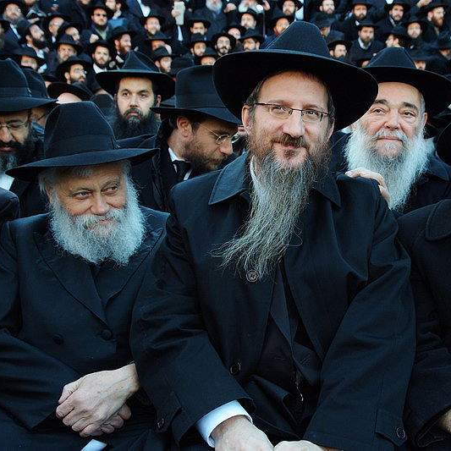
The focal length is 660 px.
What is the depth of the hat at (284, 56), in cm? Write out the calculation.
Edges: (213, 67), (378, 88)
Actual span ~ 34.2 cm
Span in the image = sqrt((378 - 213)**2 + (88 - 67)**2) = 166 px
Distance = focal length * actual span / span in the image = 660 * 34.2 / 166 = 136.0 cm
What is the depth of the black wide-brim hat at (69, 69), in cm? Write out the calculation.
Edges: (56, 72), (94, 72)
Actual span ~ 32.4 cm
Span in the image = 94 - 56 = 38 px
Distance = focal length * actual span / span in the image = 660 * 32.4 / 38 = 562.7 cm
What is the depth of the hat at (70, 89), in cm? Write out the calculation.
Edges: (47, 89), (90, 92)
Actual span ~ 29.9 cm
Span in the image = sqrt((90 - 47)**2 + (92 - 89)**2) = 43 px
Distance = focal length * actual span / span in the image = 660 * 29.9 / 43 = 458.9 cm
